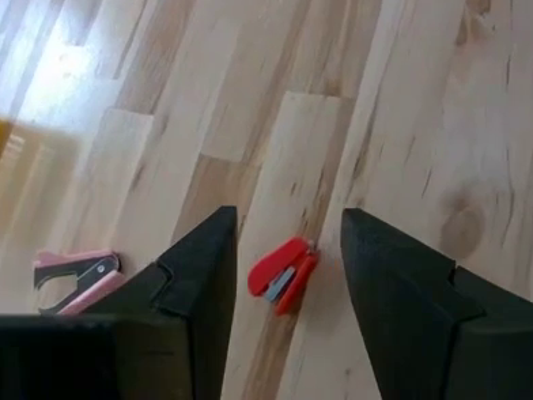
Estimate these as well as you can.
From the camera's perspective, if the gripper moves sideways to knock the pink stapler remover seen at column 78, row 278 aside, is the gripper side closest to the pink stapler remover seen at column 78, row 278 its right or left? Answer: Left
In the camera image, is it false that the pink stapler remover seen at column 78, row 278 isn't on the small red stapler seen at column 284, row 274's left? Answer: Yes
